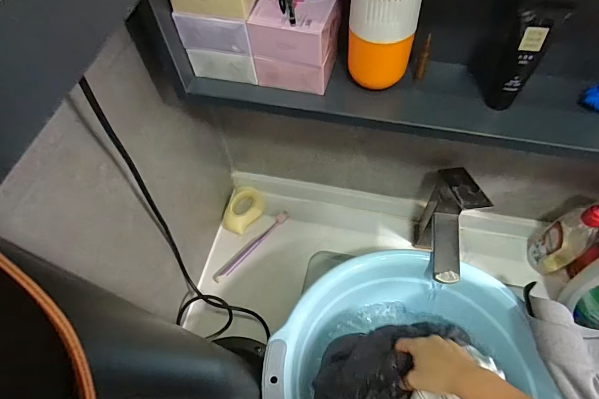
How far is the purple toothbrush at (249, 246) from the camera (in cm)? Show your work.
Edge pixels: (214, 281), (287, 213)
True size across the view: about 19.6 cm
Size in the image = sqrt((287 - 214)^2 + (281 - 213)^2) = 100 px
Focal length: about 360 px
Distance from the camera = focal length * true size / size in the image = 360 * 19.6 / 100 = 70.6 cm
